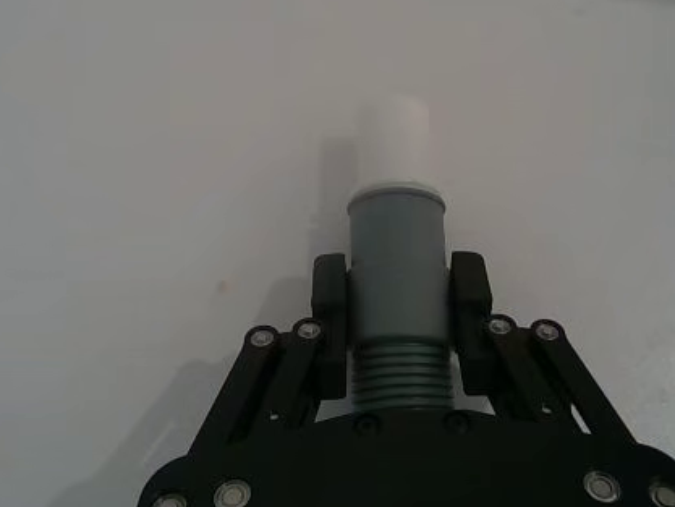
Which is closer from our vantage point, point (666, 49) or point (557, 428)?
point (557, 428)

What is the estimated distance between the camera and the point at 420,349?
145 mm

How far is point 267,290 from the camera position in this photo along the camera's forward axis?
183 millimetres

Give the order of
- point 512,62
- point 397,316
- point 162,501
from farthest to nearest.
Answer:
point 512,62, point 397,316, point 162,501

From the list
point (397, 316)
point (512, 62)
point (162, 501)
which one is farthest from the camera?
point (512, 62)

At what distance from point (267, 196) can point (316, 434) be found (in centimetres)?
9.7

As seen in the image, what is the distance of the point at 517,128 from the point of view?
0.19 m

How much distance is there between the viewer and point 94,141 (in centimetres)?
20.2

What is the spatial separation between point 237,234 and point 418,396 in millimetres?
76

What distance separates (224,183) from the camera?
0.20 metres

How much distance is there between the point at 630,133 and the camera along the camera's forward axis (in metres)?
0.19

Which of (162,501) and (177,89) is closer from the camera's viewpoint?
(162,501)

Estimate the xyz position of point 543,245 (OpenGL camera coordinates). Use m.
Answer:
(0.058, 0.002, -0.177)

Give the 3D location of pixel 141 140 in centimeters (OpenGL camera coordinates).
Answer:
(-6.1, 3.6, -20.2)

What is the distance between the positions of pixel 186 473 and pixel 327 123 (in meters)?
0.12

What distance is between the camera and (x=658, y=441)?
15.7 centimetres

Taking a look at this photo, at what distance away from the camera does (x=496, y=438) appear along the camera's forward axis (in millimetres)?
109

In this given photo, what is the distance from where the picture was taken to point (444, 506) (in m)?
0.10

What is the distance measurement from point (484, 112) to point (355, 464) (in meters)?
0.13

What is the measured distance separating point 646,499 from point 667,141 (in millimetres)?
130

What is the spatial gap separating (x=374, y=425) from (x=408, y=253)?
0.05 meters

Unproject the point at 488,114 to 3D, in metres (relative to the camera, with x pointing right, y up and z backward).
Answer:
(0.047, 0.044, -0.196)

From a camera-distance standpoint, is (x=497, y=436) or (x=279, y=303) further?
(x=279, y=303)
